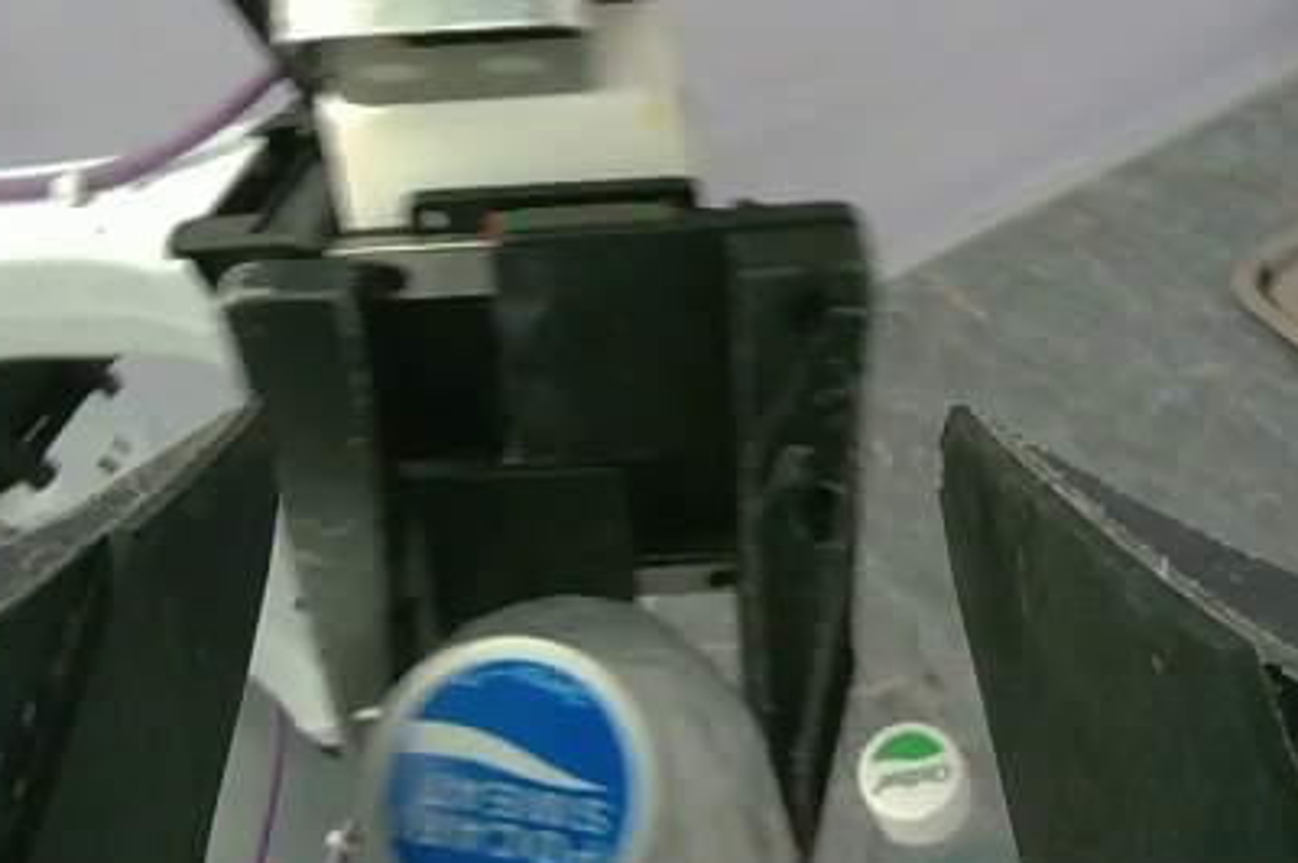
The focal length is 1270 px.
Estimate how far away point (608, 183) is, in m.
0.212
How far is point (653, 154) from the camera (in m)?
0.211
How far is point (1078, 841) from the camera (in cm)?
10.5
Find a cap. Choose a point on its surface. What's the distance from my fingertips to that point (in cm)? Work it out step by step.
Where the fingertips would meet: pixel (610, 439), depth ≈ 14.9 cm
Cap: pixel (910, 770), depth ≈ 38.2 cm
Ahead = object depth - fingertip depth = 38.2 - 14.9 = 23.3 cm
Right of the fingertips ≈ 8.8 cm
Down from the fingertips ≈ 13.3 cm
Distance = √(ahead² + right² + down²) = √(23.3² + 8.8² + 13.3²) = 28.2 cm
